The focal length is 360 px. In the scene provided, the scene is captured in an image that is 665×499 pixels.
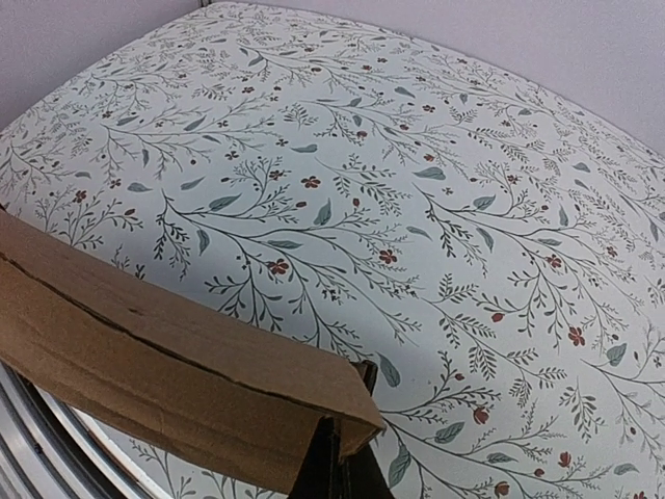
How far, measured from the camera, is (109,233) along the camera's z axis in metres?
0.289

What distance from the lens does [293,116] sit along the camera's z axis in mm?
391

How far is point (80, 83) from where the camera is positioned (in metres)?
0.472

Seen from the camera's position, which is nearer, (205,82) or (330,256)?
(330,256)

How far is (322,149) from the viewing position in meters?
0.359

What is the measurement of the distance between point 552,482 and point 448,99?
446 millimetres

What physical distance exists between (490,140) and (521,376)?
0.279 m

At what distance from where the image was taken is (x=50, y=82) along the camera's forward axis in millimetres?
488

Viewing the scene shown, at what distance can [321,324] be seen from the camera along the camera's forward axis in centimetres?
25.0

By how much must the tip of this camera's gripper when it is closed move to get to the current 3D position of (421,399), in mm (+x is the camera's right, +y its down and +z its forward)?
(58, 50, 127)

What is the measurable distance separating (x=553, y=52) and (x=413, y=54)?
0.241 m

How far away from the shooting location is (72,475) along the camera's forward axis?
168 millimetres

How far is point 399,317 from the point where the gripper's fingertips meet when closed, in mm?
169

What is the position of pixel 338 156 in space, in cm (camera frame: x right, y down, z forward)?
(0.4, -9.3, 35.3)

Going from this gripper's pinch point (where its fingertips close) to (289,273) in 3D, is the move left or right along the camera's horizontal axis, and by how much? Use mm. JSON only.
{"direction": "left", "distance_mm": 36}

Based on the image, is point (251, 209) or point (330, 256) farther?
point (251, 209)

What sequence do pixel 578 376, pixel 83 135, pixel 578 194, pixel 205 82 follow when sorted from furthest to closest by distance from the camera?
pixel 205 82 → pixel 83 135 → pixel 578 194 → pixel 578 376

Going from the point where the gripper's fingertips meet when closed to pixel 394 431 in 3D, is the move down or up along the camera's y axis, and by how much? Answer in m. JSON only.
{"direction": "down", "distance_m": 0.067}

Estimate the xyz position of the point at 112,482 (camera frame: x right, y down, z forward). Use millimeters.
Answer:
(-156, 165, 177)

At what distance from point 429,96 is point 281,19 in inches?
14.82

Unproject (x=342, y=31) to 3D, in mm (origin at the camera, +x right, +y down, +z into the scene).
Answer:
(15, -388, 557)

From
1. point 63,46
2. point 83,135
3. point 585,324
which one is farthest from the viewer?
point 63,46

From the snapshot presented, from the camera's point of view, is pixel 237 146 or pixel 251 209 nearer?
pixel 251 209

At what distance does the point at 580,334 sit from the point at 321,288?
225 millimetres

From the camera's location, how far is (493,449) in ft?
0.651

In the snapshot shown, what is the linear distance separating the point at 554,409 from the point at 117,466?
32.3cm

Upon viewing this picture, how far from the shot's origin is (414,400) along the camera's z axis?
0.220 metres
